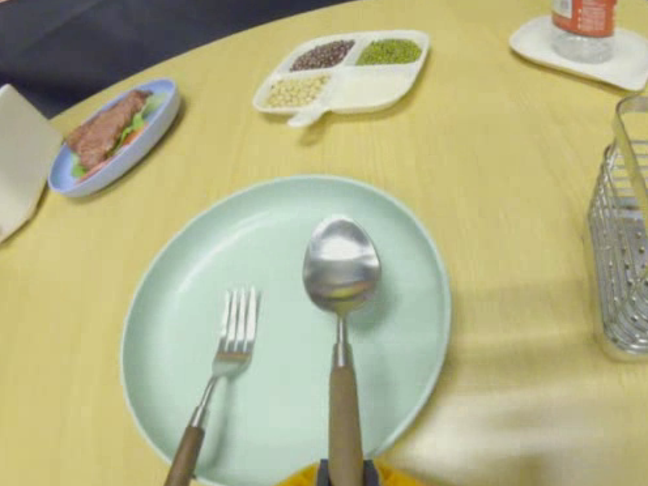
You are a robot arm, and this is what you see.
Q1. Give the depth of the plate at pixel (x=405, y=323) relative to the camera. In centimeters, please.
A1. The depth is 20.6 centimeters.

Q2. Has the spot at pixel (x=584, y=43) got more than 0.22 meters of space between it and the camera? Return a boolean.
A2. True

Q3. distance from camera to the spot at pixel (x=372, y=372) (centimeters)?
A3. It's 19.7 centimeters away.

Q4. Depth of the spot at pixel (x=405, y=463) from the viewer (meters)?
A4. The camera is 0.167 meters from the spot at pixel (x=405, y=463).

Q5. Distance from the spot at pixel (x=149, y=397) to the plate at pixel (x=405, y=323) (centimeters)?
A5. Around 15.9 centimeters, point to point.

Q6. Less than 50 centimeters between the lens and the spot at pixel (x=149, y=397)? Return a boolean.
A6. True

